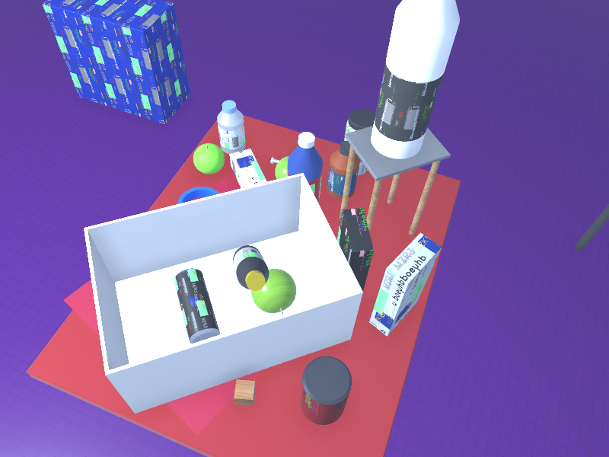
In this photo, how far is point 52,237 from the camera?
174.4 centimetres

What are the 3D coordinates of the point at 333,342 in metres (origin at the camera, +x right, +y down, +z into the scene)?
(0.051, 0.199, 0.882)

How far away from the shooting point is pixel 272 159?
1140 millimetres

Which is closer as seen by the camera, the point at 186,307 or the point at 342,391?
the point at 342,391

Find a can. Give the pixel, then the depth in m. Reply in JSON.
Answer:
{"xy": [196, 305], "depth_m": 0.867}

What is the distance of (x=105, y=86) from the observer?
2.061 metres

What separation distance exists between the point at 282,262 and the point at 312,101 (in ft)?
4.562

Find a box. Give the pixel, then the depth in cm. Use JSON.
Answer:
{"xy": [403, 283], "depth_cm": 76.5}

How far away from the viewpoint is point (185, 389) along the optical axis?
2.651 ft

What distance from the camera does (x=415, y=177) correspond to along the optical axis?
45.04 inches

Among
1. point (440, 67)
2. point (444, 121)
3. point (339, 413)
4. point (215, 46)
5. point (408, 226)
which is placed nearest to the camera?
point (440, 67)

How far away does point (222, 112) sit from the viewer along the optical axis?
109.6 centimetres

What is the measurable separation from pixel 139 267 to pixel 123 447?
67.8cm

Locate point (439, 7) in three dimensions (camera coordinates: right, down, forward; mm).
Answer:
(174, -284, 648)

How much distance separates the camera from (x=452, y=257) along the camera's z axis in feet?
5.769

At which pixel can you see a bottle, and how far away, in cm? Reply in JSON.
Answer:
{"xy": [340, 171], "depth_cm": 102.8}

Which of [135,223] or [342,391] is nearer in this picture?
[342,391]

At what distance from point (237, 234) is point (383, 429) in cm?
43.4

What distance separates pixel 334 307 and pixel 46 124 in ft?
5.914

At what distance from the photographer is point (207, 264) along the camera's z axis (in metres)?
0.980
